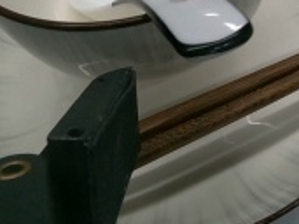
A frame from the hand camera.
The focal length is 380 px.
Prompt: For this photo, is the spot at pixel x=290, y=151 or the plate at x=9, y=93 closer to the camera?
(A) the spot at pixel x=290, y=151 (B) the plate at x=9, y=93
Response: A

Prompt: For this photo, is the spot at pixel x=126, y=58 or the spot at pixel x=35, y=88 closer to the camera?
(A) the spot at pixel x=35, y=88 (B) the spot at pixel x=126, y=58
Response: B

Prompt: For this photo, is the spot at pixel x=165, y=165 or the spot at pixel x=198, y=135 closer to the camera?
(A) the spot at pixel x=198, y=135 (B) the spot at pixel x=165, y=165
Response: A

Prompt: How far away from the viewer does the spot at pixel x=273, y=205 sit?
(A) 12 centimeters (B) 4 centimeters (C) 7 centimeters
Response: A

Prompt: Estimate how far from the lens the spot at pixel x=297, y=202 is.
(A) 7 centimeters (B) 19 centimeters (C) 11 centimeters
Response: C

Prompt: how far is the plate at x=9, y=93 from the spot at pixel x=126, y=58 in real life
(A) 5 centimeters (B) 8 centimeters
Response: B

